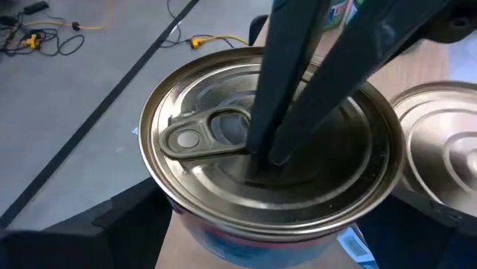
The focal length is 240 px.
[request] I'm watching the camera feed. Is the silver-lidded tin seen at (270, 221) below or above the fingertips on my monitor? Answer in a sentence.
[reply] The silver-lidded tin seen at (270, 221) appears below the fingertips in the camera image.
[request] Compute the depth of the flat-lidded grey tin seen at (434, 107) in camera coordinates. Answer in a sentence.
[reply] The flat-lidded grey tin seen at (434, 107) sits about 10.9 centimeters away.
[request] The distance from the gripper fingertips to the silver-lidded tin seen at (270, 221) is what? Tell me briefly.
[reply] About 4.7 centimeters.
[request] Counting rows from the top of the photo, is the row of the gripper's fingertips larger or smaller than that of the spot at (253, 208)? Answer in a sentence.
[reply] The row number is smaller for the gripper's fingertips.
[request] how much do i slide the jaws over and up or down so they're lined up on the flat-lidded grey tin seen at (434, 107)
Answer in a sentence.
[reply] Shift 7.9 centimeters right and 3.1 centimeters up.
